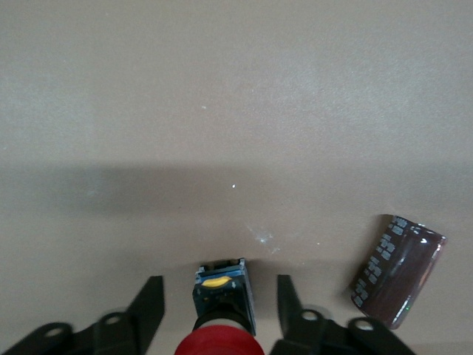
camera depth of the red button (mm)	107
